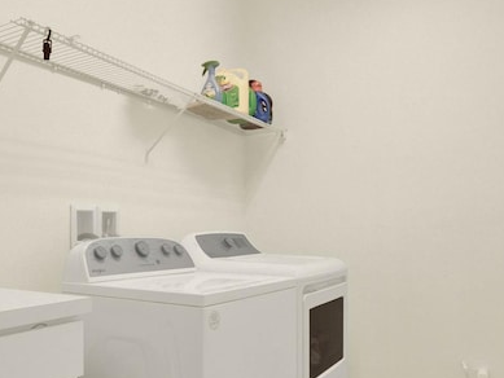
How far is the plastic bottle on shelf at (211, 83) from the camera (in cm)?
216.4
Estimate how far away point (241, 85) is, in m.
2.316
